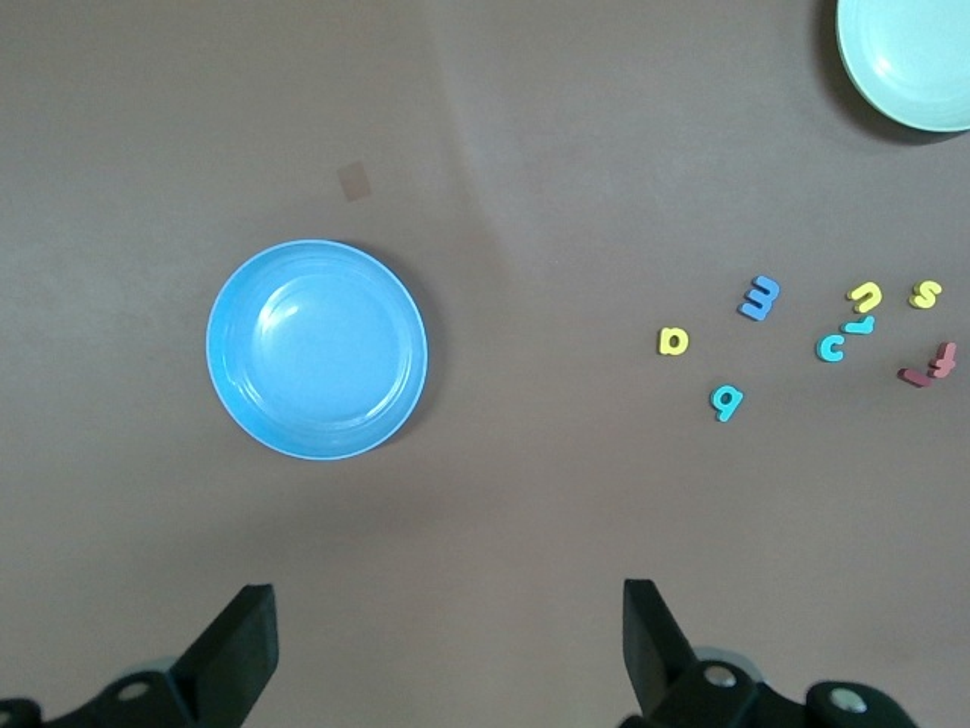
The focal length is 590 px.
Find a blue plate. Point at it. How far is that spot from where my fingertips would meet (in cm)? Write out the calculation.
Where the fingertips would meet: pixel (452, 592), depth ≈ 16.4 cm
Blue plate: pixel (314, 340), depth ≈ 54.0 cm
Forward = object depth - fingertip depth = 54.0 - 16.4 = 37.6 cm
Right of the fingertips ≈ -15.1 cm
Down from the fingertips ≈ -9.0 cm
Straight-line distance = sqrt(forward^2 + right^2 + down^2) = sqrt(37.6^2 + (-15.1)^2 + (-9.0)^2) = 41.5 cm
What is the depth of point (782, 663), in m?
0.599
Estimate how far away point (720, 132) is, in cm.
51.4
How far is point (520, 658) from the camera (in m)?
0.600
